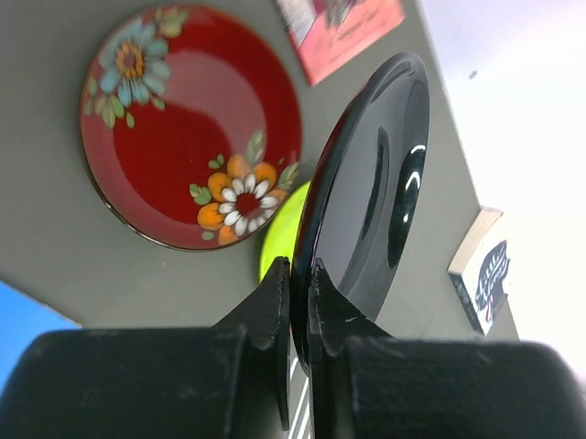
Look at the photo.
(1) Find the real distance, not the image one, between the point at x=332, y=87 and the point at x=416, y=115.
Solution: 6.0 inches
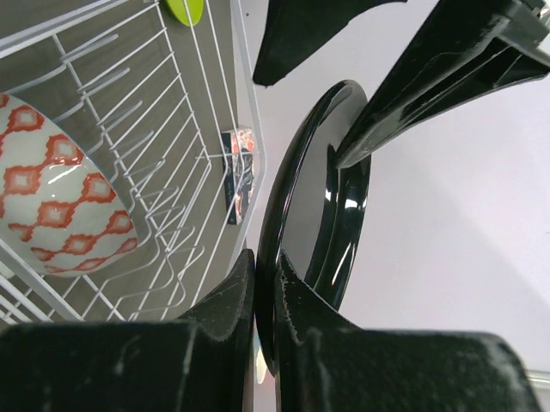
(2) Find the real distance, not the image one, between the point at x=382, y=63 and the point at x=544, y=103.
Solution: 12.9 inches
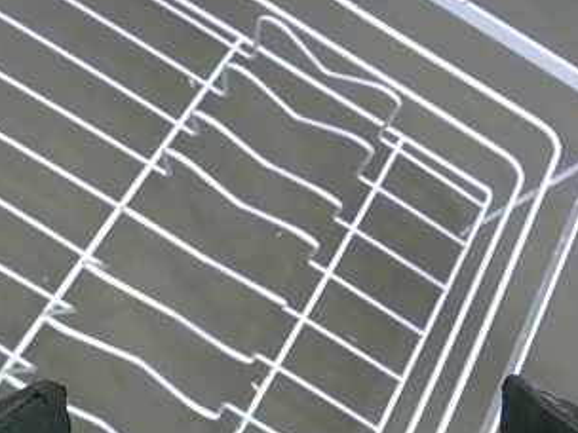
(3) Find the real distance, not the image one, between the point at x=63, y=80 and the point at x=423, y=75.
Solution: 8.9 inches
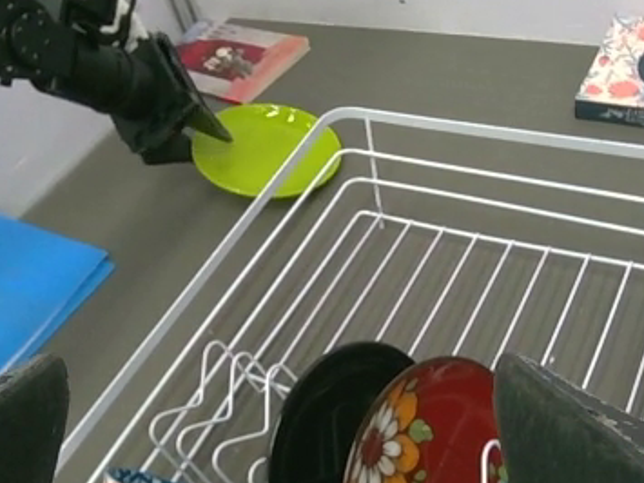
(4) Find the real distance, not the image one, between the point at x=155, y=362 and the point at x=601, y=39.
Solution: 22.2 inches
